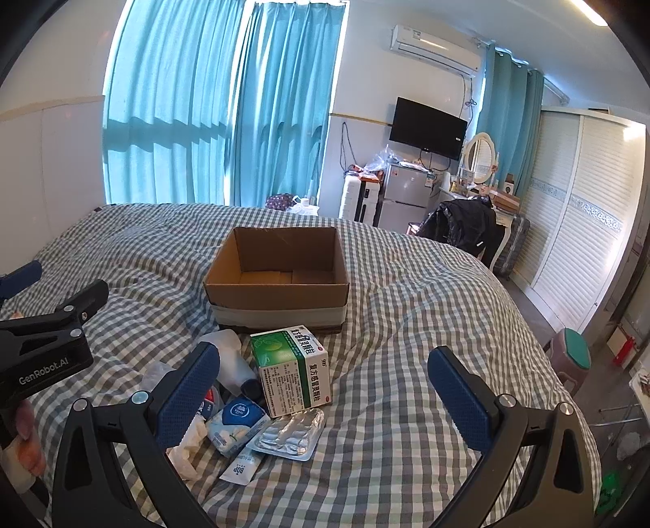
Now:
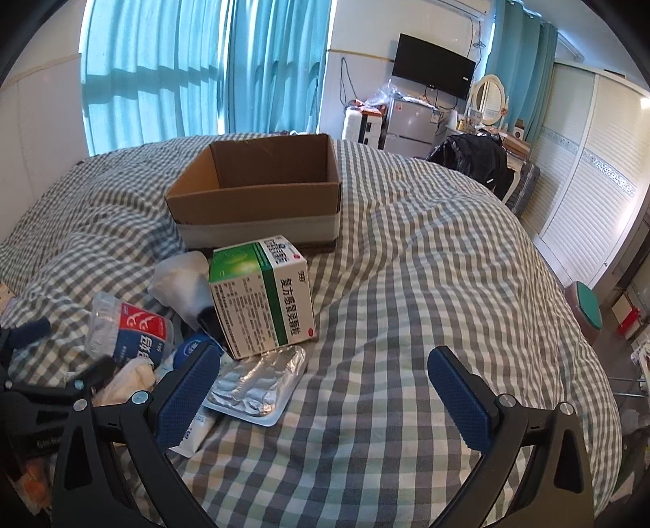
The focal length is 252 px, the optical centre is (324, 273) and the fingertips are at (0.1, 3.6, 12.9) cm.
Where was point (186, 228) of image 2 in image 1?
[221, 309]
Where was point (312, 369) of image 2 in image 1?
[330, 424]
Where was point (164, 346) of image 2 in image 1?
[212, 406]
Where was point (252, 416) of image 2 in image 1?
[292, 455]
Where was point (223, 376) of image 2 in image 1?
[265, 429]
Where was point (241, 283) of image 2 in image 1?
[283, 368]
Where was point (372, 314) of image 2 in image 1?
[372, 385]
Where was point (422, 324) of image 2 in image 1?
[407, 392]
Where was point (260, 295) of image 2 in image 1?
[295, 375]
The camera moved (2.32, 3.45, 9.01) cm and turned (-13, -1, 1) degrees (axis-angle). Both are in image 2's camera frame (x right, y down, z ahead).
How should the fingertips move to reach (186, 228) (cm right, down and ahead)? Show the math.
Match in image 1: (221, 309)
Lens distortion: too large to triangulate
Depth by eye ≈ 29.3 cm
Right of the camera ≈ -18.2 cm
Down from the camera ≈ -5.9 cm
Offset = (right, down, depth) − fingertips = (-18.2, -5.9, 29.3) − (0.1, 3.6, 12.9) = (-18.3, -9.5, 16.4) cm
Would the fingertips close on that exact spot? no
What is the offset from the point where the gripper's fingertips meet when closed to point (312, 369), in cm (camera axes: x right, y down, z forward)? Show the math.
Match in image 1: (330, 424)
Lens distortion: large, but it has little effect on this depth
Corrected for the turn = (330, 424) rotated by (13, 1, -1) degrees = (336, 354)
Disparity in x = 336 − 312 = 24 px
Pixels from centre = 336 − 324 = 12 px
Depth = (focal length × move right − pixels from centre × move ahead) ÷ disparity = (252 × 2.32 − 12 × 9.01) ÷ 24 = (584.64 − 108.12) ÷ 24 = 476.52 ÷ 24 = 19.9 cm
Right of the camera ≈ -1.0 cm
Down from the camera ≈ 8.0 cm
Offset = (right, down, depth) − fingertips = (-1.0, 8.0, 19.9) − (0.1, 3.6, 12.9) = (-1.1, 4.4, 7.0) cm
Would the fingertips close on that exact spot? no
